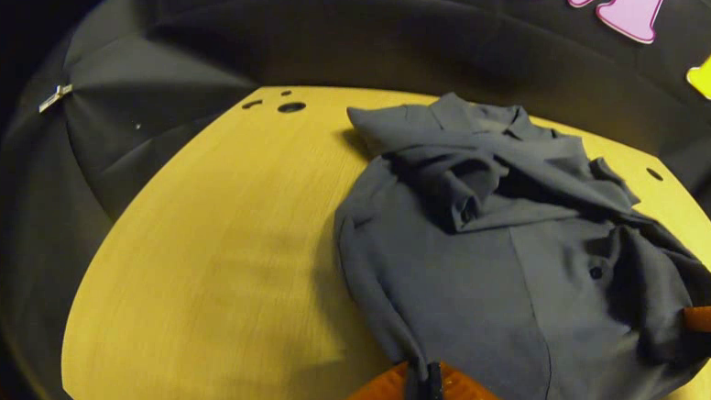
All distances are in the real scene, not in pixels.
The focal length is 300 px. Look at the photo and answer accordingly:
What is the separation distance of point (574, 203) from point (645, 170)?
42.6cm

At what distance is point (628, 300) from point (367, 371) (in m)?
0.248

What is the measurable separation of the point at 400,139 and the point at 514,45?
0.347 metres

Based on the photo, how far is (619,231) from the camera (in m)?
0.217

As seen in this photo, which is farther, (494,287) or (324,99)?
(324,99)

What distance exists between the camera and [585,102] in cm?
45.2

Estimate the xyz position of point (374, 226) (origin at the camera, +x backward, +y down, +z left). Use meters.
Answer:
(-0.274, 0.028, -0.017)

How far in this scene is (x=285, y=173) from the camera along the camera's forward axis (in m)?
0.363

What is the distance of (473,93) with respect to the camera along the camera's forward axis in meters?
0.540

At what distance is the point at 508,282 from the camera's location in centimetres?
21.5

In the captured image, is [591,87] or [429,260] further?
[591,87]

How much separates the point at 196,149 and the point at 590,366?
59.2 centimetres

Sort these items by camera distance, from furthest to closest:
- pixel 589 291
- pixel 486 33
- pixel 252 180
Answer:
1. pixel 486 33
2. pixel 252 180
3. pixel 589 291

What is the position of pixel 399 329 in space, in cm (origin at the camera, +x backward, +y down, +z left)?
(-15.6, 8.7, -2.4)

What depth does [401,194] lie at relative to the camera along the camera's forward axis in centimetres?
30.9

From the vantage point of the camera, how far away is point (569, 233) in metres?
0.254

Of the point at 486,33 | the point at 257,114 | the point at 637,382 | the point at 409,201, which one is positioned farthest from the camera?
the point at 257,114

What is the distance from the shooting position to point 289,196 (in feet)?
1.071

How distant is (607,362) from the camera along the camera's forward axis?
0.425ft

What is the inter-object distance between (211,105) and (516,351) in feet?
2.543

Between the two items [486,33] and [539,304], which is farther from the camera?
[486,33]

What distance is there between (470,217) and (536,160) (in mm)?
116

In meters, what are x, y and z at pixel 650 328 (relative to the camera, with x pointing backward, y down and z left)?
(-0.127, 0.117, -0.243)
